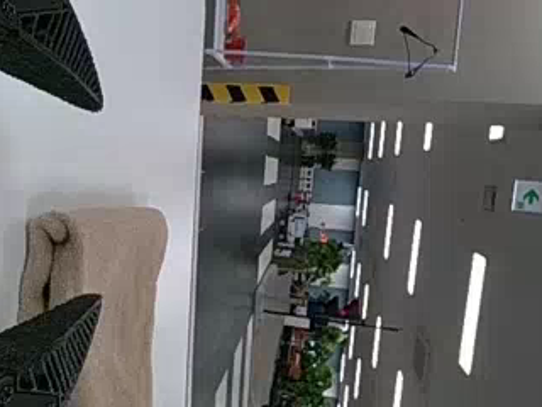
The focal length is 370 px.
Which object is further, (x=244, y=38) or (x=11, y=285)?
(x=244, y=38)

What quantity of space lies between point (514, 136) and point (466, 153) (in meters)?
1.115

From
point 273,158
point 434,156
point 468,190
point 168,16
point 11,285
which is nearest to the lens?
point 11,285

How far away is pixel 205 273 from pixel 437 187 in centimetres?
368.0

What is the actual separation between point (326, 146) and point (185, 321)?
402.76 inches

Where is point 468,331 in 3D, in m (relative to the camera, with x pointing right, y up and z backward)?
(2.055, -1.338, -3.951)

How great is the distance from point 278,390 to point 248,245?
610.3 centimetres

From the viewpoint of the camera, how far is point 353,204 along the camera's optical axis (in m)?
10.456

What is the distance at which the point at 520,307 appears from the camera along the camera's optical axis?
311.2 cm

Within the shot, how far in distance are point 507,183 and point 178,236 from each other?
147.48 inches

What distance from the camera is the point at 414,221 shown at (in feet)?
21.857

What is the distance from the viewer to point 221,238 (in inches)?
166.74

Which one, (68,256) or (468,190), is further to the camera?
(468,190)

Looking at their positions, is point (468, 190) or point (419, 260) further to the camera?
point (419, 260)

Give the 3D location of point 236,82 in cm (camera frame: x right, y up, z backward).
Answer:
(-19.9, 68.8, -207.0)

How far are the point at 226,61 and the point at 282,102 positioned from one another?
1.244 feet

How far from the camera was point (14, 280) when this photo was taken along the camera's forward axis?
9.88 inches

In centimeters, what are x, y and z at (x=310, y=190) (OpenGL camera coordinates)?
(112.7, 36.9, -1068.2)

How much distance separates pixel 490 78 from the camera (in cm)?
188.8

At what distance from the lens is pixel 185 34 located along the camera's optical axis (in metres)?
0.502

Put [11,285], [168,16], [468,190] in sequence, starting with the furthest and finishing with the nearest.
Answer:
[468,190], [168,16], [11,285]

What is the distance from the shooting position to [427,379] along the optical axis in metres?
5.176

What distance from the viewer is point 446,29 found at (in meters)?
1.898
